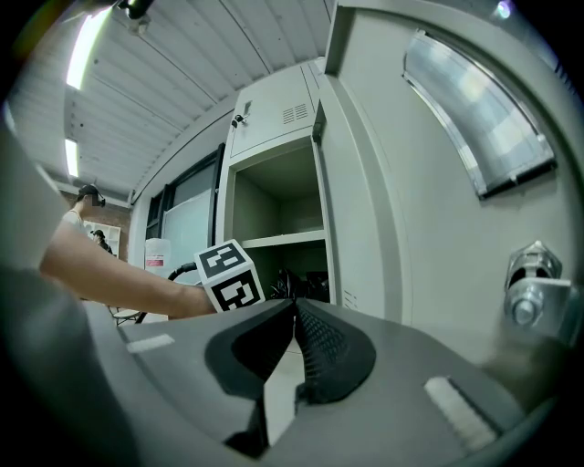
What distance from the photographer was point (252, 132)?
1.101 feet

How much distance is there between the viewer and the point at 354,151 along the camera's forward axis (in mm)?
110

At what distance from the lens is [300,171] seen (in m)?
0.407

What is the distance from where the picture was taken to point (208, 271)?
0.505 ft

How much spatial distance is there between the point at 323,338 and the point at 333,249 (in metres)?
0.164

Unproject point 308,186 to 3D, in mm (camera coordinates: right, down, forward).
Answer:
(60, -181, 533)

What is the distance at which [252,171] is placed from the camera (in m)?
0.377

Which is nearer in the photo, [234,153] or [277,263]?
[234,153]

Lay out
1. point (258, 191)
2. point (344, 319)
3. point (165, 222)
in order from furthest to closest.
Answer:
point (165, 222)
point (258, 191)
point (344, 319)

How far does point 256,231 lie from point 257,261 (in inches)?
4.09

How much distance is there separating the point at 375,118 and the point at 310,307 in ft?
0.531

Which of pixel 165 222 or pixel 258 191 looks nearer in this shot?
pixel 258 191

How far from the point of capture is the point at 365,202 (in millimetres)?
106

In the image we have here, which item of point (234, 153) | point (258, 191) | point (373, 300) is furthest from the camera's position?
point (258, 191)

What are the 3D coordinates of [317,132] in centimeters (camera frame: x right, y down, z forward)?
(4.8, -20.6, 24.9)

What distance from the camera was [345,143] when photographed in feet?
0.420

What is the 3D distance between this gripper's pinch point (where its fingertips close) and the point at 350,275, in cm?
10.1

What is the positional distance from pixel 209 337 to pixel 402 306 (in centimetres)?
12.1

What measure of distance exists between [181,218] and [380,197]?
2.422 m

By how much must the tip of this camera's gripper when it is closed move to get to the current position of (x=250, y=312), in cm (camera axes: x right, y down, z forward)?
(-2.0, -0.2, -2.9)

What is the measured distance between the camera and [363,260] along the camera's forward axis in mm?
123

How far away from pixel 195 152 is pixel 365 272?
237.0cm

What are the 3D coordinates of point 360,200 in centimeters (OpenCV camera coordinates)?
(6.1, -2.9, 11.6)

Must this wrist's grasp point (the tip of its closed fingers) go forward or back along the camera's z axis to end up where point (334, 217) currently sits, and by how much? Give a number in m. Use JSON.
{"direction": "forward", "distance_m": 0.120}

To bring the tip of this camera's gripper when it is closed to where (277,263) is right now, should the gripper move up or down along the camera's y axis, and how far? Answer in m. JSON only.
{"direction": "down", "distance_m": 0.090}

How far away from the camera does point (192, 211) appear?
1626 mm

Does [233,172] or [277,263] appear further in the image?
[277,263]
